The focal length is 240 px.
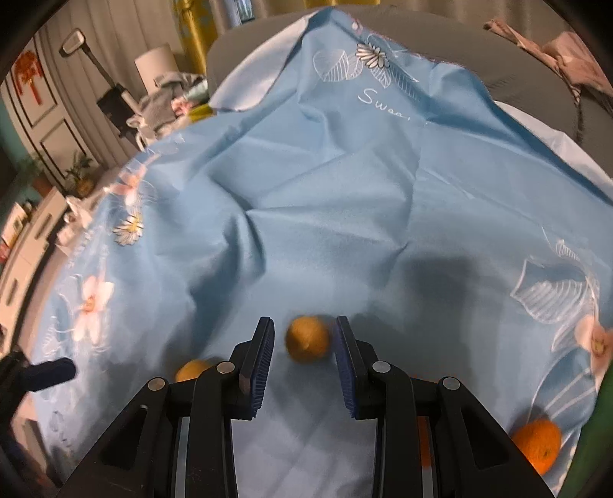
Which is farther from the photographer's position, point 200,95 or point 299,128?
point 200,95

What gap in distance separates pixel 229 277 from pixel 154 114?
1.734 feet

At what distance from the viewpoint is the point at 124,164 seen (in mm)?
1345

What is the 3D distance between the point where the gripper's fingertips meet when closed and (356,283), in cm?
4.3

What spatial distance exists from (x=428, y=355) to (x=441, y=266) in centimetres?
5.4

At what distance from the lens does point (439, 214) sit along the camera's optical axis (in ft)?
0.517

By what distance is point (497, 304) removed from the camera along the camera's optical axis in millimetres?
110

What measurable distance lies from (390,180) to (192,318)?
169mm

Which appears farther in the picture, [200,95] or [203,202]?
[200,95]

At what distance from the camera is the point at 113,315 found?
0.531 feet

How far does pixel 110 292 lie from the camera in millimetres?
174

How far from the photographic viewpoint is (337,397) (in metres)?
0.117

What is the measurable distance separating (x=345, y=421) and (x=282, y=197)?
158 millimetres

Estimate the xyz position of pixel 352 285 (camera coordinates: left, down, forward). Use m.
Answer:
(-0.030, 0.015, 0.148)

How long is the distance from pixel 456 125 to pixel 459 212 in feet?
0.701

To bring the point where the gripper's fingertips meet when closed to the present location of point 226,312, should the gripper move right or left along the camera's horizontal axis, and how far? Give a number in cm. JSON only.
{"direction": "left", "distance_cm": 5.5}

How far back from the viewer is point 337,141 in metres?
0.227

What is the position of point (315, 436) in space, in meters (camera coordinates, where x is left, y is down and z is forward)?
(-0.006, 0.097, 0.106)

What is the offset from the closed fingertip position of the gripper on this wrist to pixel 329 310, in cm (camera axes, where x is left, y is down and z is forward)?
(-1.4, -0.6, 1.7)

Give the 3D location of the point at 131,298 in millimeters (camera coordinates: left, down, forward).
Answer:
(156, 33, 169)

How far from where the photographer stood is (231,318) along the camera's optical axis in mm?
153

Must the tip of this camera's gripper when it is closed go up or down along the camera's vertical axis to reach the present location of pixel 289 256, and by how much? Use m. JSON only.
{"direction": "up", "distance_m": 0.041}

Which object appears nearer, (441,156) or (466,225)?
(466,225)

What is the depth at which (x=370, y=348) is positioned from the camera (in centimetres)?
9.2

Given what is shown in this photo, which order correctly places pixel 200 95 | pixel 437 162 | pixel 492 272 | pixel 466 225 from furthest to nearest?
1. pixel 200 95
2. pixel 437 162
3. pixel 466 225
4. pixel 492 272

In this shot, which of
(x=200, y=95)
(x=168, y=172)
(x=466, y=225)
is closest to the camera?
(x=466, y=225)

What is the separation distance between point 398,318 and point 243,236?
0.115 metres
